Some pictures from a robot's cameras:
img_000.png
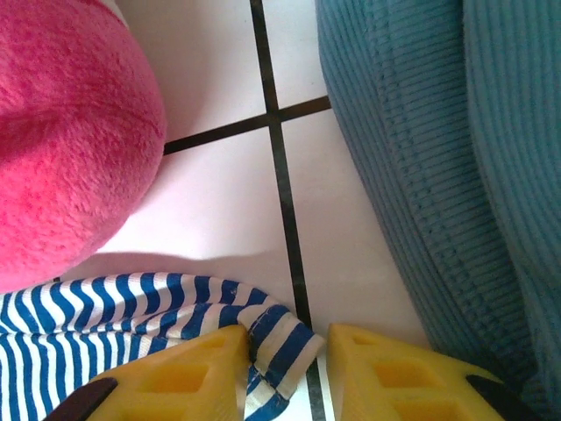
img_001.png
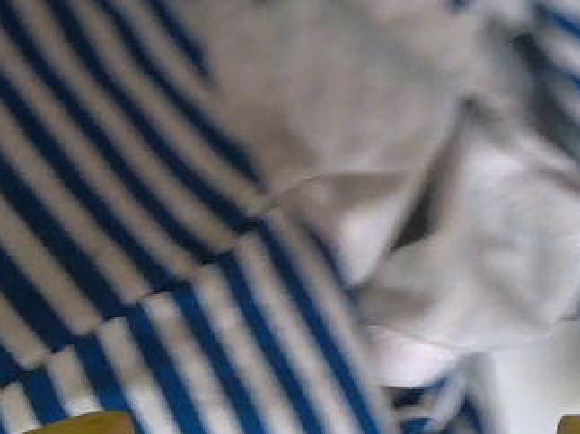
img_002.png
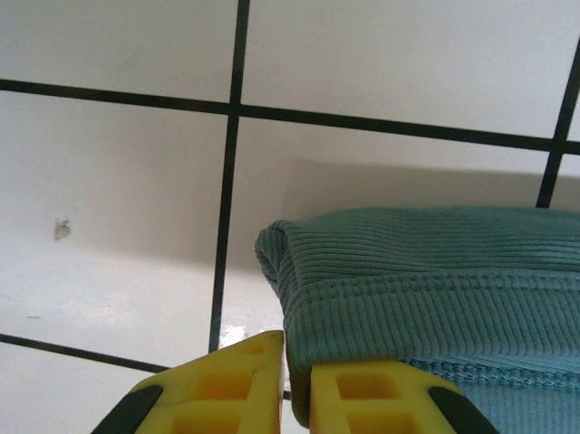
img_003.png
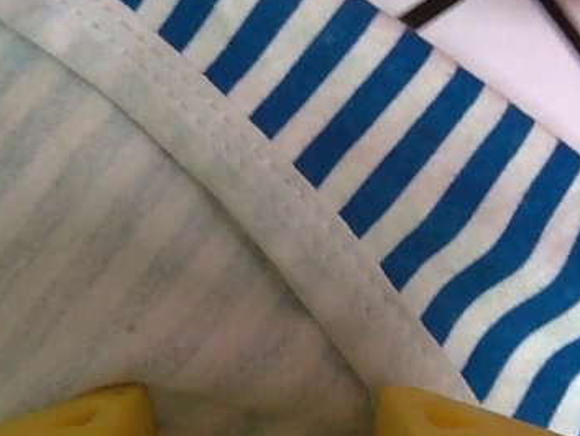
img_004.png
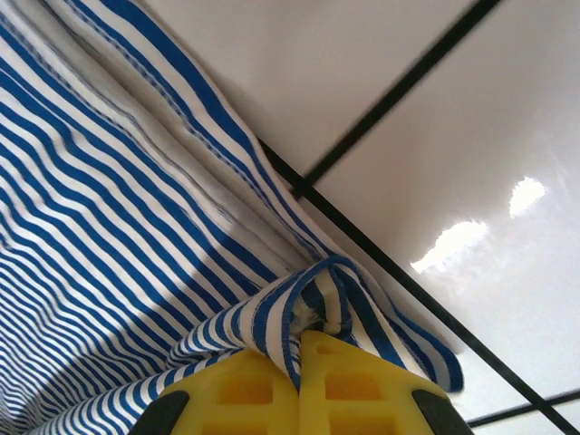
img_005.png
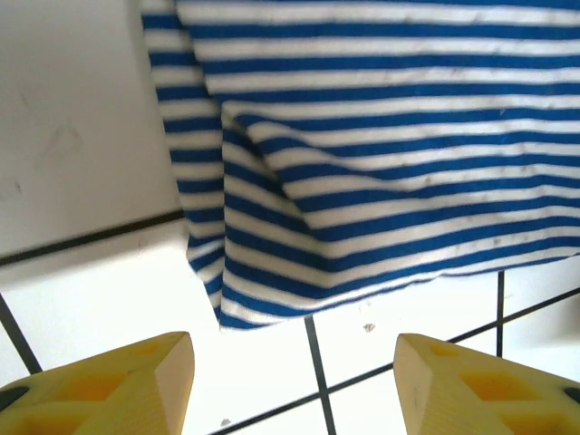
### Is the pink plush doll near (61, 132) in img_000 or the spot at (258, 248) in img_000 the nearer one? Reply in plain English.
That's the pink plush doll near (61, 132) in img_000.

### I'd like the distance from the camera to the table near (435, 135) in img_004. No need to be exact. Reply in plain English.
Roughly 8 centimeters.

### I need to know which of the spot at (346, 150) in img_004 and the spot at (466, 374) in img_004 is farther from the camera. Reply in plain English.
The spot at (466, 374) in img_004 is further.

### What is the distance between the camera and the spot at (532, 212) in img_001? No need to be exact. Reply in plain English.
About 17 centimeters from the camera.

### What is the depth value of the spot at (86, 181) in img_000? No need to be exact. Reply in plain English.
I'd estimate 7 centimeters.

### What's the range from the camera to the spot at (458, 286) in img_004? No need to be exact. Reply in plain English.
10 centimeters from the camera.

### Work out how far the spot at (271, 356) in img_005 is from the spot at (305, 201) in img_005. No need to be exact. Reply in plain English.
They're about 7 centimeters apart.

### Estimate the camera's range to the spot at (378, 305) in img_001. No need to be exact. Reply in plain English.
Maybe 16 centimeters.

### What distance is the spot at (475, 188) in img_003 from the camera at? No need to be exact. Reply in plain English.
Roughly 11 centimeters from the viewpoint.

